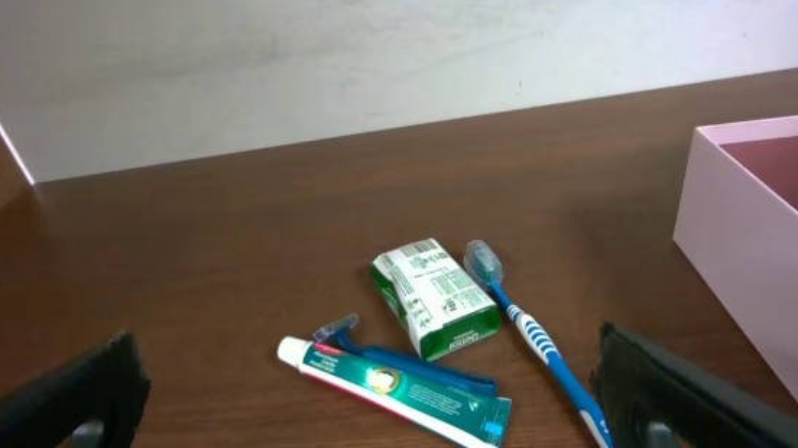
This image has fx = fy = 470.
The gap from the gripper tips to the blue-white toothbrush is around 26.0 centimetres.
